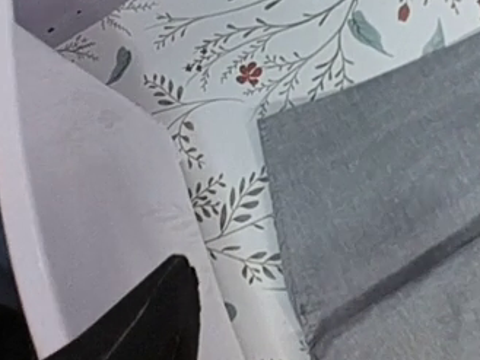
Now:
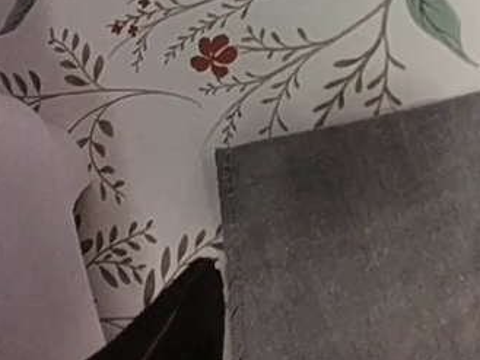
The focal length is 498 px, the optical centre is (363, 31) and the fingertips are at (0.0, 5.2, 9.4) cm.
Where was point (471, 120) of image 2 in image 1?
[392, 84]
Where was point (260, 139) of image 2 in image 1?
[280, 111]
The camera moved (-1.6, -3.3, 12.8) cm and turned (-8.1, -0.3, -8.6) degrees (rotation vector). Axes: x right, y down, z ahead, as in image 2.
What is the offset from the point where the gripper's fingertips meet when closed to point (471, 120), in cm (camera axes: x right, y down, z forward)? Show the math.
Match in image 1: (392, 84)
Lens distortion: small
With the camera's turn undone = (392, 84) rotated by (8.1, 0.3, 8.6) degrees = (391, 18)
Disparity in y = 18 - 120 = -102 px
Pixels from centre = 18 - 31 = -13 px
Depth = (focal length * move down - pixels from centre * move ahead) / disparity = (498 * (-3.3) - (-13) * 12.8) / (-102) = (-1643.4 - (-166.4)) / (-102) = -1477 / (-102) = 14.5 cm
Right of the camera = (x - centre x) * depth / focal length = (471 - 363) * 14.5 / 498 = 3.1 cm
Down from the camera = (y - centre y) * depth / focal length = (120 - 31) * 14.5 / 498 = 2.6 cm
Offset = (right, down, depth) - fingertips = (3.1, 2.6, 14.5) - (0.0, 5.2, 9.4) = (3.1, -2.6, 5.1) cm
If I closed now, would that point be between the fingertips? no
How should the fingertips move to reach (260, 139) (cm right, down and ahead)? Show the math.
Match in image 1: (280, 111)
Lens distortion: small
With the camera's turn undone = (280, 111) rotated by (8.1, 0.3, 8.6) degrees = (278, 27)
Disparity in y = 27 - 139 = -112 px
Pixels from centre = 27 - 31 = -4 px
Depth = (focal length * move down - pixels from centre * move ahead) / disparity = (498 * (-3.3) - (-4) * 12.8) / (-112) = (-1643.4 - (-51.2)) / (-112) = -1592.2 / (-112) = 14.2 cm
Right of the camera = (x - centre x) * depth / focal length = (260 - 363) * 14.2 / 498 = -2.9 cm
Down from the camera = (y - centre y) * depth / focal length = (139 - 31) * 14.2 / 498 = 3.1 cm
Offset = (right, down, depth) - fingertips = (-2.9, 3.1, 14.2) - (0.0, 5.2, 9.4) = (-2.9, -2.1, 4.8) cm
If I closed now, would that point be between the fingertips? no
